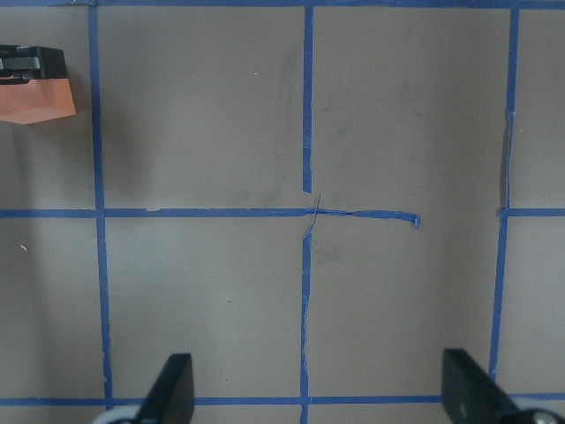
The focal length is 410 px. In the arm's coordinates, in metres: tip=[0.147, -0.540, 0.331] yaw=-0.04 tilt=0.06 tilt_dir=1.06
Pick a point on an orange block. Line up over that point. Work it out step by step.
Orange block: at (38, 101)
Spot straight below the gripper: (289, 247)
Offset right in the image ≈ -0.249 m
Offset up in the image ≈ 0.164 m
Image right, in the arm's axes = (cos(yaw), sin(yaw)) = (cos(-0.04), sin(-0.04)) = (0.999, -0.040)
Image up, in the arm's axes = (-sin(yaw), cos(yaw)) = (0.040, 0.999)
Move = offset right × image right + offset up × image up = -0.249 × (0.999, -0.040) + 0.164 × (0.040, 0.999) = (-0.242, 0.174) m
Goal = tip + move = (0.147, -0.540) + (-0.242, 0.174) = (-0.095, -0.366) m
Distance to move = √((-0.242)² + 0.174²) = 0.298 m
Already lined up (within 0.02 m)? 0.298 ≥ 0.02, so no
